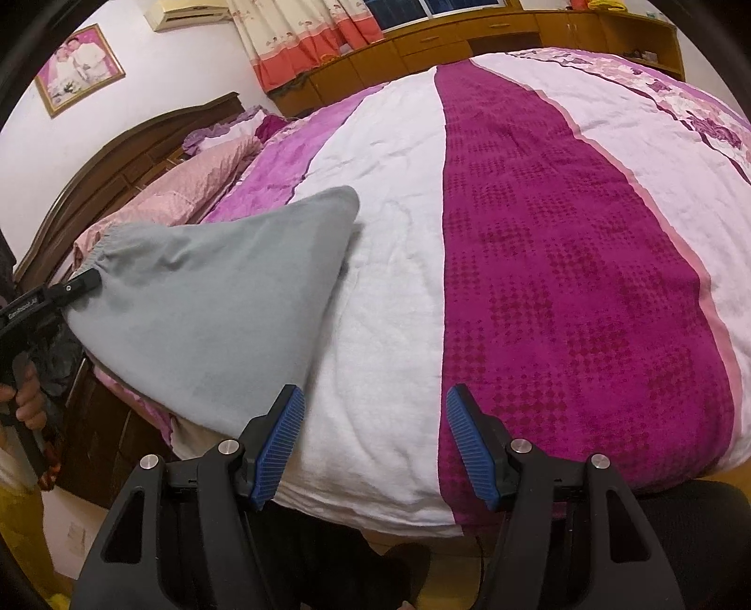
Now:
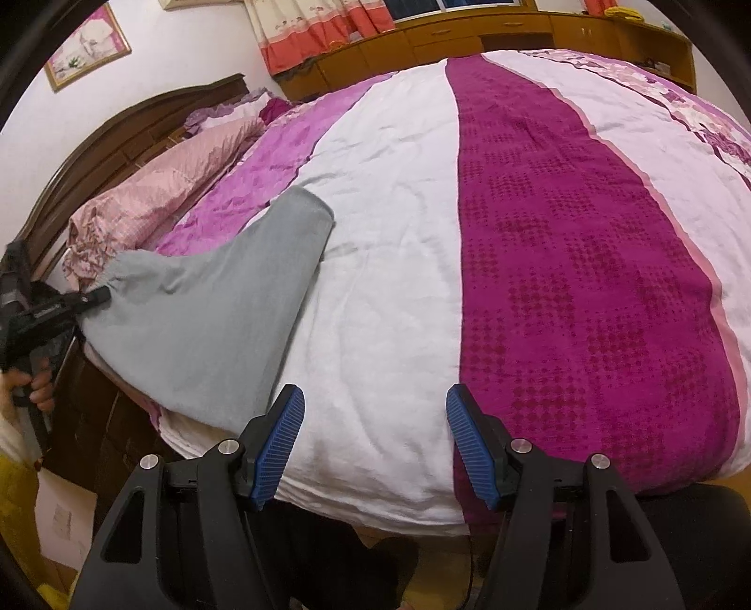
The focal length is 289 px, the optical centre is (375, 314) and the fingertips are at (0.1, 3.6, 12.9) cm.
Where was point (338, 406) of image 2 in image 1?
[332, 417]
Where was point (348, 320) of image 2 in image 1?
[341, 337]
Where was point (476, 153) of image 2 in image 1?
[461, 164]
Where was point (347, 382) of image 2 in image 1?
[339, 394]
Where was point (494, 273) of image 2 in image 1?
[476, 284]
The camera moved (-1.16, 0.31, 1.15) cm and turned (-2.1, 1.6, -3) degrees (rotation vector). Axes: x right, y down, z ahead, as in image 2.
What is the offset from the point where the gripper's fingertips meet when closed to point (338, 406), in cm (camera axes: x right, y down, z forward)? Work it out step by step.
Match in image 1: (332, 417)
Lens distortion: small
Without the rotation = (332, 417) rotated by (2.1, -1.6, 3) degrees = (319, 403)
Shift in x = 319 − 338 = -19 px
Pixels from centre = 319 − 375 = -56 px
Depth = (focal length × move right − pixels from centre × move ahead) / shift = (289 × (-1.16) − (-56) × 1.15) / (-19) = (-335.24 − (-64.4)) / (-19) = -270.84 / (-19) = 14.3 cm
Right of the camera ≈ -1.9 cm
Down from the camera ≈ 4.8 cm
From the fingertips = (right, down, depth) − fingertips = (-1.9, 4.8, 14.3) − (0.1, 3.6, 12.9) = (-2.0, 1.2, 1.4) cm
Is that point where the fingertips would close? maybe
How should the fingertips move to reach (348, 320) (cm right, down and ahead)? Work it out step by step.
Match in image 1: (341, 337)
Lens distortion: small
Without the rotation = (341, 337) rotated by (2.1, -1.6, 3) degrees = (332, 324)
Shift in x = 332 − 348 = -16 px
Pixels from centre = 332 − 375 = -43 px
Depth = (focal length × move right − pixels from centre × move ahead) / shift = (289 × (-1.16) − (-43) × 1.15) / (-16) = (-335.24 − (-49.45)) / (-16) = -285.79 / (-16) = 17.9 cm
Right of the camera = (x − centre x) × depth / focal length = (348 − 375) × 17.9 / 289 = -1.7 cm
Down from the camera = (y − centre y) × depth / focal length = (320 − 314) × 17.9 / 289 = 0.4 cm
From the fingertips = (right, down, depth) − fingertips = (-1.7, 0.4, 17.9) − (0.1, 3.6, 12.9) = (-1.8, -3.2, 5.0) cm
Is that point where the fingertips would close? no
